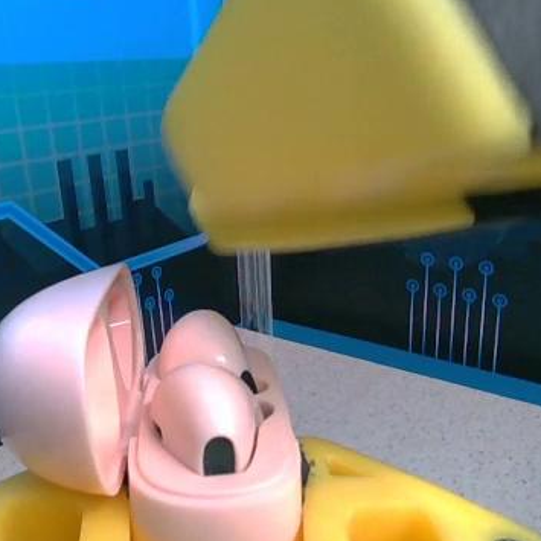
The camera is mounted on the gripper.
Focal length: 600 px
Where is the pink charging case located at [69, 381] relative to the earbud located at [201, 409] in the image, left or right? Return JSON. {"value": "left"}
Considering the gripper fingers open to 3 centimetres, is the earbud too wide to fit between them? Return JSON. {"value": false}
